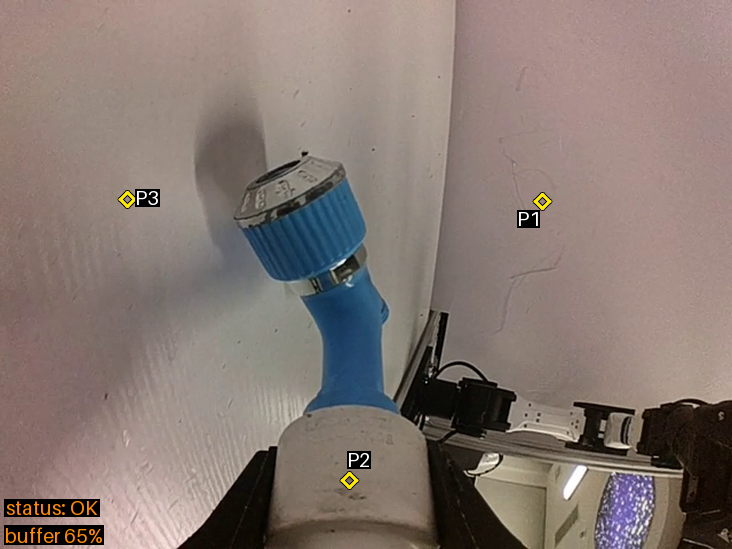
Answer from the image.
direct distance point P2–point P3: 8.3 cm.
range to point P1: 60.1 cm.
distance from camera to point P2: 6.8 cm.
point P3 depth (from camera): 8.6 cm.
